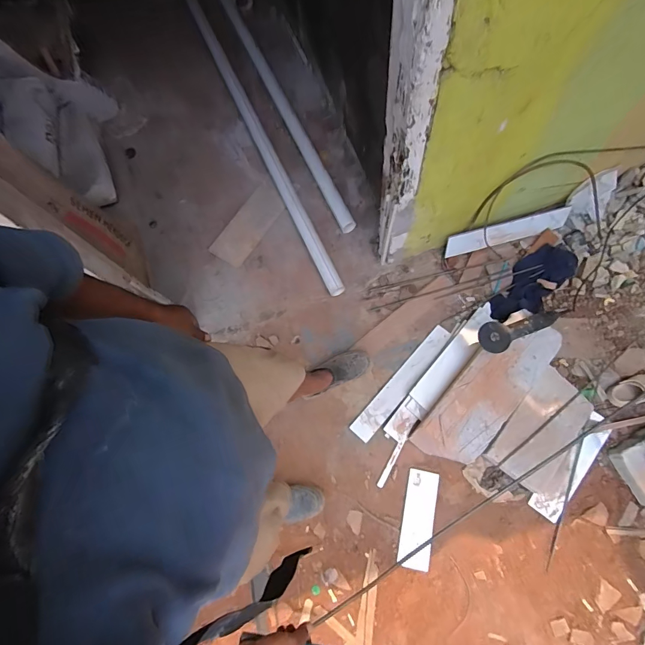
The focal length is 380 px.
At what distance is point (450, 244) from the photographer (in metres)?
1.377

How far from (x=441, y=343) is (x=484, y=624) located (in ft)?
2.813

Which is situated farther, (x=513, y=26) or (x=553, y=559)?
(x=553, y=559)

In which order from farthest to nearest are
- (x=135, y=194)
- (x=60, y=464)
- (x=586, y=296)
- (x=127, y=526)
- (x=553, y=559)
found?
(x=135, y=194) > (x=586, y=296) > (x=553, y=559) > (x=127, y=526) > (x=60, y=464)

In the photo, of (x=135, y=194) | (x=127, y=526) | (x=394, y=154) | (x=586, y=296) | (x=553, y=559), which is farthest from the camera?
(x=135, y=194)

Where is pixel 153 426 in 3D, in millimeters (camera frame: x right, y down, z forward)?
(-127, 78, 288)

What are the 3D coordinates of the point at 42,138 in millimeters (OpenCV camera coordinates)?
(-957, -629, 1373)

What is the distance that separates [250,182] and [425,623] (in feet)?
5.532

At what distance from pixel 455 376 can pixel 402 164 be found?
685 mm

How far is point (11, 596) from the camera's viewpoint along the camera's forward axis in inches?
6.11

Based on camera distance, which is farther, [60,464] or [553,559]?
[553,559]

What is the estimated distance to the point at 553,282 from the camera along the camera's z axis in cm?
135.0

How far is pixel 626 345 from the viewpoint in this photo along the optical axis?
4.155 ft

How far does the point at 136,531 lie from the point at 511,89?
39.98 inches

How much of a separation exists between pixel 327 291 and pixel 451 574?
1.012m

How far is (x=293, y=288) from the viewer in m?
1.448

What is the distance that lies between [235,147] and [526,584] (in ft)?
6.348

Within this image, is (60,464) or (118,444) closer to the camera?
(60,464)

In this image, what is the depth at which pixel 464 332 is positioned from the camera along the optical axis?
1301 mm

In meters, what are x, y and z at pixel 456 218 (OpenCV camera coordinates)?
(0.456, -0.352, 1.280)

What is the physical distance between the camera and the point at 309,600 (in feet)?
3.739

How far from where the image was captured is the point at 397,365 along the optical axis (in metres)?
1.328

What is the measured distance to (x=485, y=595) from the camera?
3.575ft
